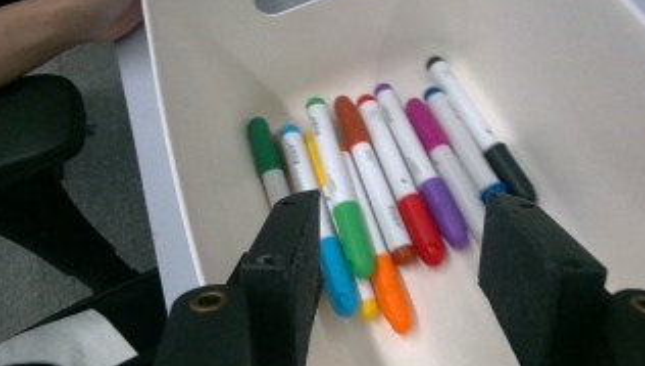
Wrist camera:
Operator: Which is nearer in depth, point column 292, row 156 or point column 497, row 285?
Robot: point column 497, row 285
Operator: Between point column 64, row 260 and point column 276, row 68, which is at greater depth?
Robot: point column 64, row 260
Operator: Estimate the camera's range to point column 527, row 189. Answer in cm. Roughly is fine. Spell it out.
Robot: twenty-seven centimetres
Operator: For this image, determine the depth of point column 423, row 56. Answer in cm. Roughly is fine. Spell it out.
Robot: thirty-three centimetres
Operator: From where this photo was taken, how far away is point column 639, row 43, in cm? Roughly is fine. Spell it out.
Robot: seventeen centimetres
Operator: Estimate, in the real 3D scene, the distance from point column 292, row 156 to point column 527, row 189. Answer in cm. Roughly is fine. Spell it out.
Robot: fifteen centimetres
